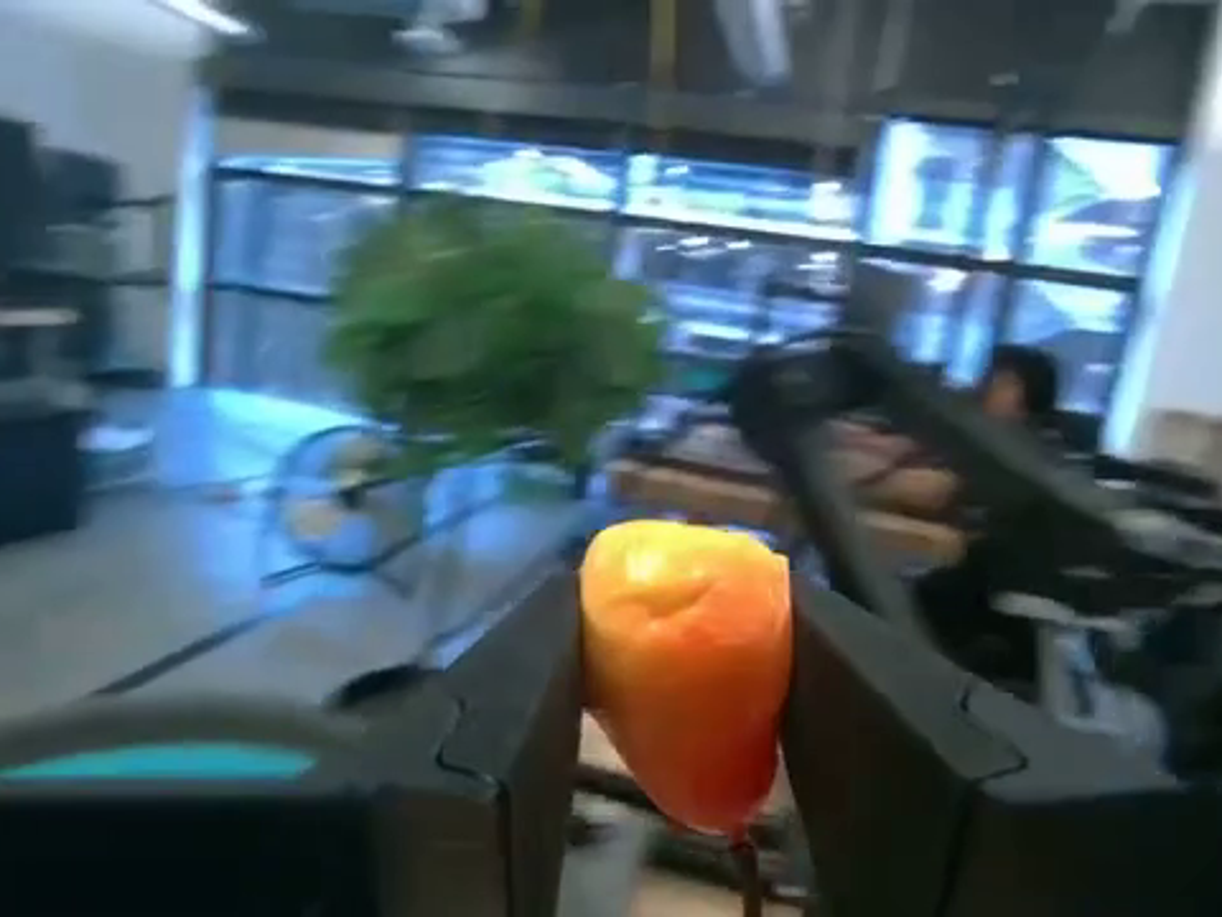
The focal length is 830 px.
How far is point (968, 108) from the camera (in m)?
3.826
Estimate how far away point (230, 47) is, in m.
4.555
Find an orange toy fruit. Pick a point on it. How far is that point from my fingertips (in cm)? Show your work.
Where the fingertips would meet: pixel (687, 610), depth ≈ 11.0 cm
Orange toy fruit: pixel (688, 589), depth ≈ 9.4 cm
Ahead = object depth - fingertip depth = 9.4 - 11.0 = -1.6 cm
Right of the fingertips ≈ -0.1 cm
Down from the fingertips ≈ -0.5 cm
Straight-line distance = √(ahead² + right² + down²) = √((-1.6)² + (-0.1)² + (-0.5)²) = 1.7 cm
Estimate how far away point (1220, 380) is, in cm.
373.3
